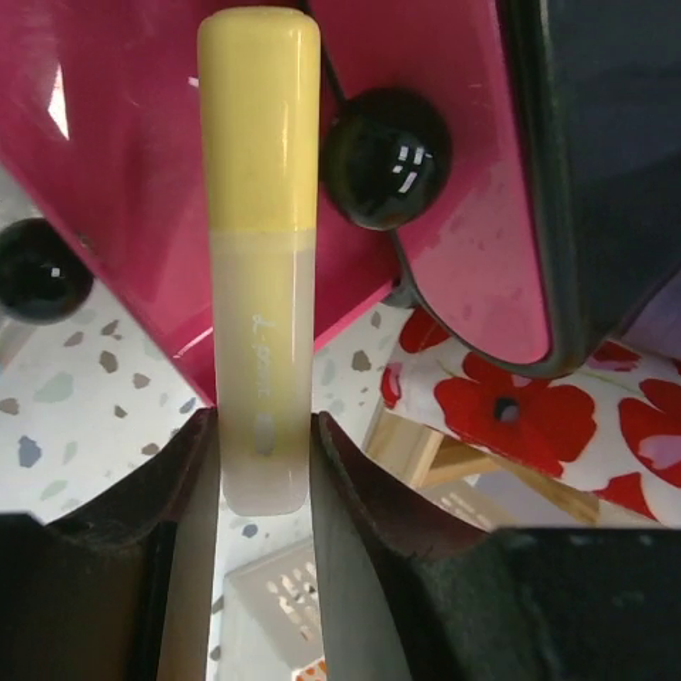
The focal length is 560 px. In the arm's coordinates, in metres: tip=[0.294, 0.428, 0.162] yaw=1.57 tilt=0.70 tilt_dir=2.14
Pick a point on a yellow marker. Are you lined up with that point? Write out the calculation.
Yellow marker: pixel (260, 53)
Spot straight below the gripper: (158, 324)
Error right in the image ≈ -0.006 m (as if seen from straight overhead; perspective puts the point's pixel right of the landing spot)
Error up in the image ≈ 0.087 m
Image right, in the arm's axes = (cos(yaw), sin(yaw)) = (cos(1.57), sin(1.57)) = (0.001, 1.000)
Image up, in the arm's axes = (-sin(yaw), cos(yaw)) = (-1.000, 0.001)
Move = error right * image right + error up * image up = -0.006 * (0.001, 1.000) + 0.087 * (-1.000, 0.001) = (-0.087, -0.006) m
Target = tip + move = (0.294, 0.428) + (-0.087, -0.006) = (0.207, 0.422) m
Distance to move = sqrt((-0.087)^2 + (-0.006)^2) = 0.087 m
Lined up (within 0.02 m)? 0.087 >= 0.02, so no
